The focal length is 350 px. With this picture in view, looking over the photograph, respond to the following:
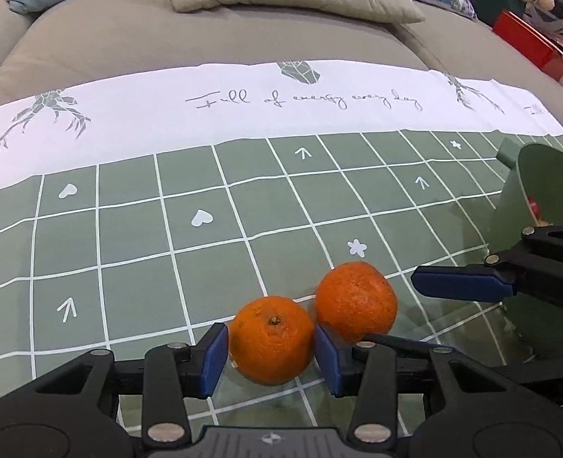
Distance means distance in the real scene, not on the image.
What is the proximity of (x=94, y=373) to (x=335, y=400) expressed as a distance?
130 millimetres

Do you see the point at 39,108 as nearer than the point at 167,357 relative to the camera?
No

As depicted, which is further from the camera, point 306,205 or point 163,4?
point 163,4

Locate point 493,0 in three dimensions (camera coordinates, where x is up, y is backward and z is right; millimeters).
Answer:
(782, -835, 721)

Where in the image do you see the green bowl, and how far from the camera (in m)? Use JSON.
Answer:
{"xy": [552, 187], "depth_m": 0.256}

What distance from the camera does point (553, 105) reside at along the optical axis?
0.598 metres

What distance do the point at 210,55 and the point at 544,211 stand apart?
0.404 metres

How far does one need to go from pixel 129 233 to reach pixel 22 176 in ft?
0.404

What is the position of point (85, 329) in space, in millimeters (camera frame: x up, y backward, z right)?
(-55, -167, -108)

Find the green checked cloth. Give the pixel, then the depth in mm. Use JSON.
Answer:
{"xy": [128, 262], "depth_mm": 198}

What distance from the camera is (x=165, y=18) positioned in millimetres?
433

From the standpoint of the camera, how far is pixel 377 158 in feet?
0.982

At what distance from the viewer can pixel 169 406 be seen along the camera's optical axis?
0.068m

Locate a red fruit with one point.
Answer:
(533, 205)

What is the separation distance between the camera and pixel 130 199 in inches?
9.03

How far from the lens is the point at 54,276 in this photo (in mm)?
182

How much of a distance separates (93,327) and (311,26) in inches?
19.83

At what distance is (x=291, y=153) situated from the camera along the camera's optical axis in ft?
0.930

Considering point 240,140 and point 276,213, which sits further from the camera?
point 240,140

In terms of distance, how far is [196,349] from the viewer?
0.359 ft
